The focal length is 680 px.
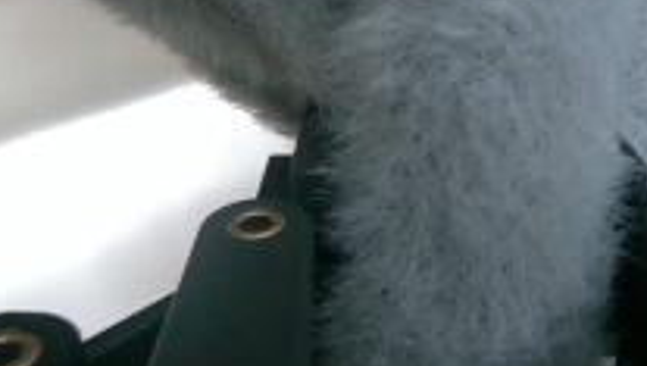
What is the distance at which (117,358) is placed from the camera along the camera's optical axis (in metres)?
0.072

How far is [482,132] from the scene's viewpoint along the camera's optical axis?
75 millimetres

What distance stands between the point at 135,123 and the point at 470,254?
20.8cm

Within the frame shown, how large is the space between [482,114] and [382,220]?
0.055ft

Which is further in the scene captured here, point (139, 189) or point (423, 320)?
point (139, 189)

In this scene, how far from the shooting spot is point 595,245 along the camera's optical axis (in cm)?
7.5

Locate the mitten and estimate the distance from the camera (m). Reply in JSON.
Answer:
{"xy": [467, 148], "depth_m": 0.076}

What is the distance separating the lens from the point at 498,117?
75 millimetres

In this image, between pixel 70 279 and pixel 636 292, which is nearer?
pixel 636 292

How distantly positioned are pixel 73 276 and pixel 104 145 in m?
0.048

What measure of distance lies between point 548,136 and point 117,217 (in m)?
0.201

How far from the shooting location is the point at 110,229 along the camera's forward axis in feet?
0.814

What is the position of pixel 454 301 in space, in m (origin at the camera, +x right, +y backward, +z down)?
(0.015, -0.075, 0.013)

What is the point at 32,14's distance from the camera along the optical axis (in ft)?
0.871

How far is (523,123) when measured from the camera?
7.5cm

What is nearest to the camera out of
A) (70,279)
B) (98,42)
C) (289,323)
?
(289,323)

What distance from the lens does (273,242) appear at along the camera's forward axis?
7.4 cm

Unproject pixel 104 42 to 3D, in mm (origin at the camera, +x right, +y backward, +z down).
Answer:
(-84, -269, -55)
